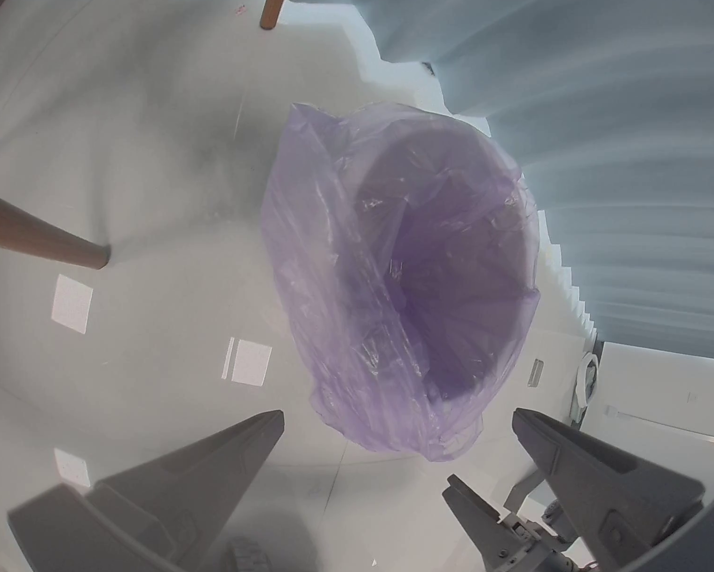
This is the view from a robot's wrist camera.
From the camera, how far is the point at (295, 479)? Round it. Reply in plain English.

The estimated depth of the point at (295, 479) from the camera is 35 centimetres.

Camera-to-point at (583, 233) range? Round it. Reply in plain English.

The point at (583, 233) has a depth from the camera of 57 centimetres.

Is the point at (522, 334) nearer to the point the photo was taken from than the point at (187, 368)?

Yep

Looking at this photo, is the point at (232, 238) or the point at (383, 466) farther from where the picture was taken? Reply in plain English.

Between the point at (383, 466) and the point at (232, 238), the one that lies farther from the camera is the point at (383, 466).

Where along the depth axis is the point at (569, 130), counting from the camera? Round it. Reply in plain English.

From the viewpoint of this photo, the point at (569, 130) is 32 centimetres away.

